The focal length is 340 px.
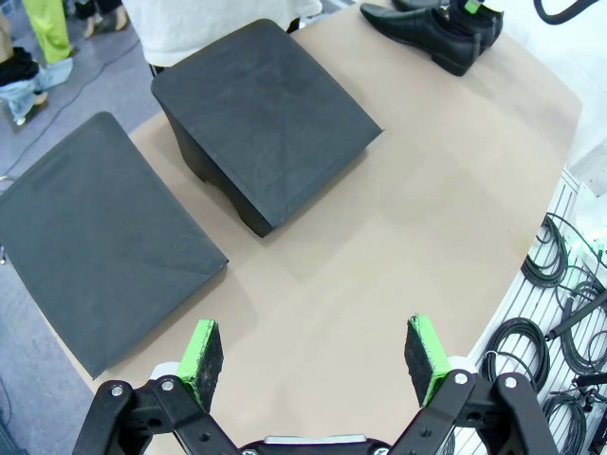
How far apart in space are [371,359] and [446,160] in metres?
0.34

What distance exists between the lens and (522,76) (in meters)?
0.66

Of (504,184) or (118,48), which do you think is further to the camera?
(118,48)

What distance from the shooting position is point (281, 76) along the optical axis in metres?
0.44

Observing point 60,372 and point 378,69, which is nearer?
point 378,69

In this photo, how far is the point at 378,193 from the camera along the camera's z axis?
0.49m

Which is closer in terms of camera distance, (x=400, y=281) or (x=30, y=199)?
(x=30, y=199)

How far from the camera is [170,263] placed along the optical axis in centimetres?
35.6

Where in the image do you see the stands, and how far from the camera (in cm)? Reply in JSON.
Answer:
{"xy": [96, 246], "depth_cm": 33.4}

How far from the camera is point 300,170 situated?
0.42 m

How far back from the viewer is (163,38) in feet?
1.67

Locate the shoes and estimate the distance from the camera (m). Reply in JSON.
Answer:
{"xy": [427, 32], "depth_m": 0.566}

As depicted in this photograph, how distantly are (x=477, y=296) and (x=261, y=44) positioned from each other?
47.6 centimetres

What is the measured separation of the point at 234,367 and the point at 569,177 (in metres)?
0.96

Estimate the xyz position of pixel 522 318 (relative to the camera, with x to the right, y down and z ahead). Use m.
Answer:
(0.445, 0.179, 0.581)

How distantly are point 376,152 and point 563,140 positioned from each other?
48.8cm

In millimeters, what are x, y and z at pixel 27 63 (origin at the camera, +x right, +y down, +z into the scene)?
(-1594, -965, 1343)

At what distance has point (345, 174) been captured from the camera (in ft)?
1.63

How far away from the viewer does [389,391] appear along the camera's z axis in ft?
1.29
